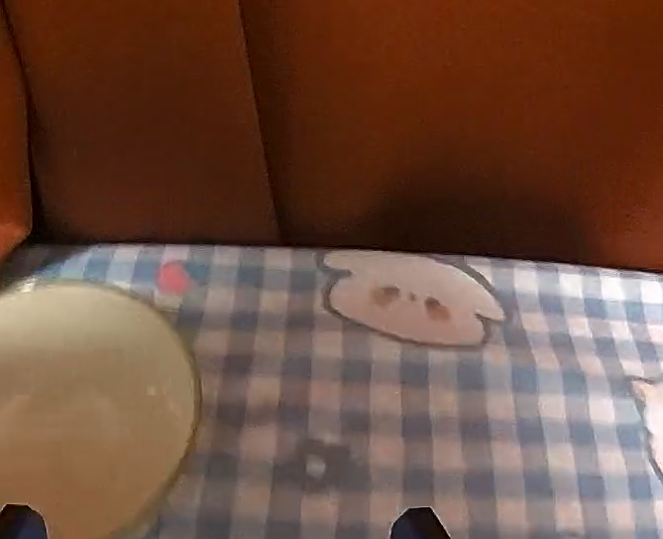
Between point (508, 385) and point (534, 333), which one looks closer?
point (508, 385)

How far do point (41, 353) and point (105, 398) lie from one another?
0.03 meters

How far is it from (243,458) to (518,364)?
151 millimetres

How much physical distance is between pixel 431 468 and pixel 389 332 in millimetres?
79

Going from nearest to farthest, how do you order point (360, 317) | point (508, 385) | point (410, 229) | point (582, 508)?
1. point (582, 508)
2. point (508, 385)
3. point (360, 317)
4. point (410, 229)

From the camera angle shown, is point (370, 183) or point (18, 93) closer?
point (18, 93)

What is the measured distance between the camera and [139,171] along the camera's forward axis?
0.980 ft

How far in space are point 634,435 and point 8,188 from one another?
0.33 metres

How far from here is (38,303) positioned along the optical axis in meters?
0.23

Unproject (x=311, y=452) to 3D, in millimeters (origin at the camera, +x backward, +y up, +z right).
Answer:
(-265, -81, -8)

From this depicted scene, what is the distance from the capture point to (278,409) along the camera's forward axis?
27.9 cm

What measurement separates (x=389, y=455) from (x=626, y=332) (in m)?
0.17

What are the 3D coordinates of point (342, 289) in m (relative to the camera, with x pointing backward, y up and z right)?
(-0.336, -0.011, 0.006)

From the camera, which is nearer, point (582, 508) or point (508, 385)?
point (582, 508)

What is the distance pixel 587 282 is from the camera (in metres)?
0.35

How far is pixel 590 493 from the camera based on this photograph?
0.26 m

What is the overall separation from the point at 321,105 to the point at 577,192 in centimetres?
15.3

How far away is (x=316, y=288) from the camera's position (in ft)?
1.10

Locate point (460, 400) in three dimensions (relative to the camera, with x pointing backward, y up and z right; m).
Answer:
(-0.291, -0.062, 0.064)

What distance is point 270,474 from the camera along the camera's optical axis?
255mm

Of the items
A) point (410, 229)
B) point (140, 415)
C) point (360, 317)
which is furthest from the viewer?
point (410, 229)

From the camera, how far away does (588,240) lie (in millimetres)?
356

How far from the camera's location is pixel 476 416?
0.935 ft
